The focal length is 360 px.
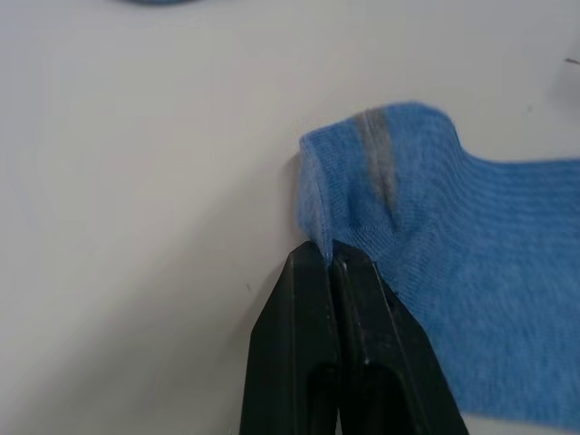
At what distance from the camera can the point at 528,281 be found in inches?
3.83

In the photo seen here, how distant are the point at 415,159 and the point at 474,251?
0.031 metres

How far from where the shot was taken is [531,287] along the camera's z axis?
0.096 metres

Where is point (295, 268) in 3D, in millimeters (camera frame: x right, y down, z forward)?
(1, 11, 75)

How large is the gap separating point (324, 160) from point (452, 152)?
40 millimetres

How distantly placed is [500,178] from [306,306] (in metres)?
0.083

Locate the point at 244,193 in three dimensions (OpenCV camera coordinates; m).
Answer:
(-0.014, -0.007, 0.112)

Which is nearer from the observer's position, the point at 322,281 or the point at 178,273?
the point at 322,281

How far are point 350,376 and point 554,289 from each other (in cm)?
7.2

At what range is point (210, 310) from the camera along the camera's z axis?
97 millimetres

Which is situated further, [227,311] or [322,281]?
[227,311]

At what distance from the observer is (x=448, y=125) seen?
0.365 ft

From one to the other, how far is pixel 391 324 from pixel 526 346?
5.1 cm

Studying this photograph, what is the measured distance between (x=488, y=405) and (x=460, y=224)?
0.152 feet

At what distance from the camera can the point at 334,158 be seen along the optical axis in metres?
0.102

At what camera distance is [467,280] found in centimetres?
9.5

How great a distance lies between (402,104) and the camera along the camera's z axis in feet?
0.360

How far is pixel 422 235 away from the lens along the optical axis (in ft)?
0.317

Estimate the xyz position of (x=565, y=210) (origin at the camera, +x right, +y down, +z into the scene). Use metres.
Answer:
(0.085, -0.002, 0.107)

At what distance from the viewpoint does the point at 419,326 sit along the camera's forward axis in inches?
2.56
